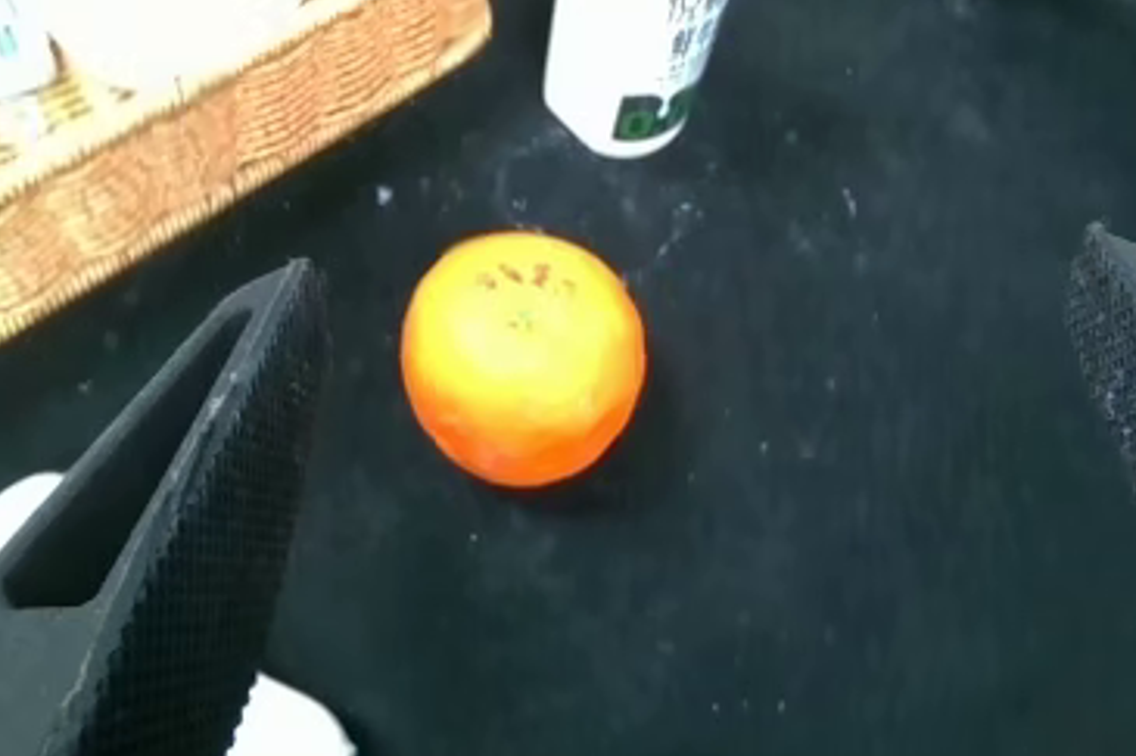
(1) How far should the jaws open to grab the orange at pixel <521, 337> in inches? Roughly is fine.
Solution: Approx. 3 inches
